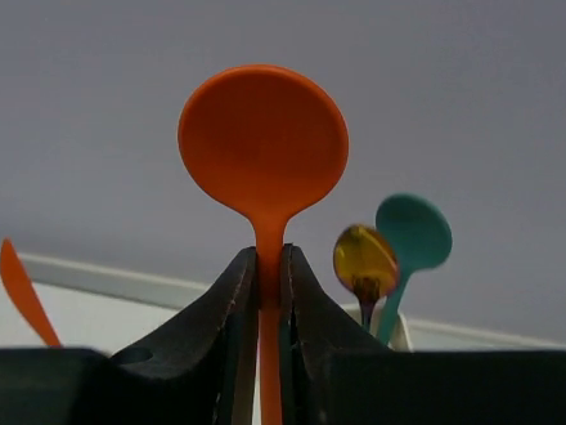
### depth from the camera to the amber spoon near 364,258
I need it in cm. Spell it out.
twenty-five centimetres

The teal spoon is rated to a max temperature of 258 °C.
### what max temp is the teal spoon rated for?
258 °C

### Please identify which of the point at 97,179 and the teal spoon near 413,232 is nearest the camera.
the teal spoon near 413,232

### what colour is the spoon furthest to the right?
It's teal green.

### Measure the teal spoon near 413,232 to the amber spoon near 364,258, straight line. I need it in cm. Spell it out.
three centimetres

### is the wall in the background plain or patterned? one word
Plain

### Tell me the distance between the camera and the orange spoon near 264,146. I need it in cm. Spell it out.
twelve centimetres

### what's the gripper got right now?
an orange spoon

